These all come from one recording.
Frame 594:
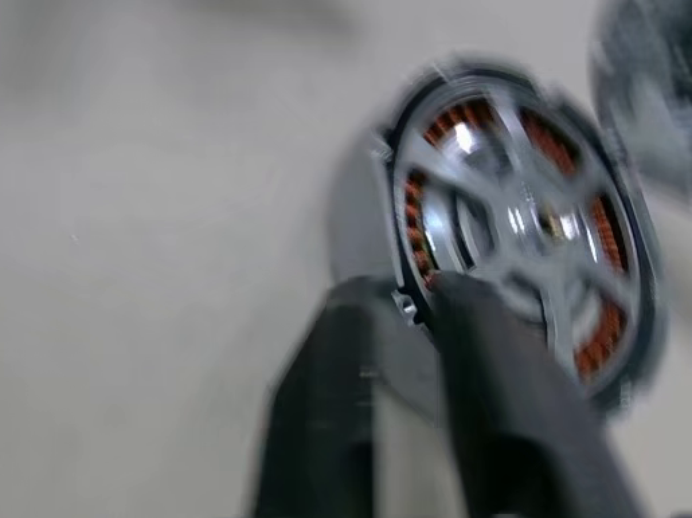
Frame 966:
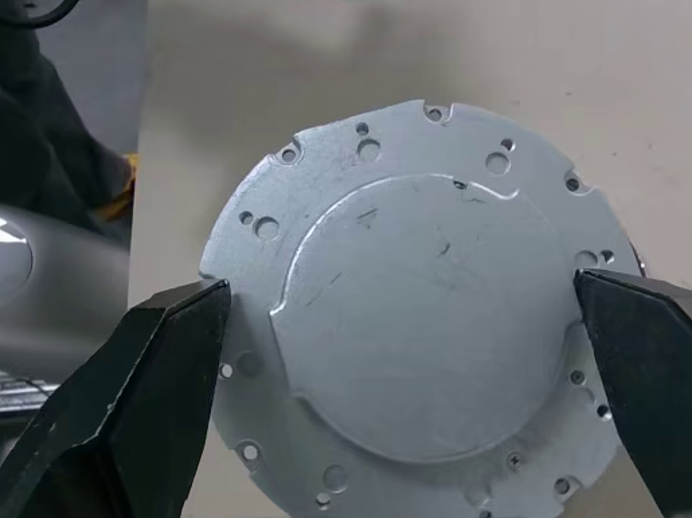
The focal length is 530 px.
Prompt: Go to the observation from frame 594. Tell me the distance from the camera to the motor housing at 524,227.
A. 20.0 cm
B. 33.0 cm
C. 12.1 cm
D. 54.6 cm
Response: C

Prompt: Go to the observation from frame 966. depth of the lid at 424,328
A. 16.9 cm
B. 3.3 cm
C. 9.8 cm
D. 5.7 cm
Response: C

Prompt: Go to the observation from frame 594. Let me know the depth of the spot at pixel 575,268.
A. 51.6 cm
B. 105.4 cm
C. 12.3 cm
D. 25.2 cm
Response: C

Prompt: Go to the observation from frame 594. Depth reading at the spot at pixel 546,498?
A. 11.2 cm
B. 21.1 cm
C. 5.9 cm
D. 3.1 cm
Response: C

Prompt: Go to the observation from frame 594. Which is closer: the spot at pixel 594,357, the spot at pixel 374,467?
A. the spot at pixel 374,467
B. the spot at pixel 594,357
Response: A

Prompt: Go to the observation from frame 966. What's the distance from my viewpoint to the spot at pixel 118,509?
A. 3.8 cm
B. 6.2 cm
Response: B

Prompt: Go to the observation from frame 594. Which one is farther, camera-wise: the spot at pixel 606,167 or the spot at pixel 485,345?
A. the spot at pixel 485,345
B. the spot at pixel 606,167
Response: B

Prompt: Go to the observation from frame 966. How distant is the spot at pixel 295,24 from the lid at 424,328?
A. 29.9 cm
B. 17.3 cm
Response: B

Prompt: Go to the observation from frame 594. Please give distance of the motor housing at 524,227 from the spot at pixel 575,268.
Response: 1.6 cm

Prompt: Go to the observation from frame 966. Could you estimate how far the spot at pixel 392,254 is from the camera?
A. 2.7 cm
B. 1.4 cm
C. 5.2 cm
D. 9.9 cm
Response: D

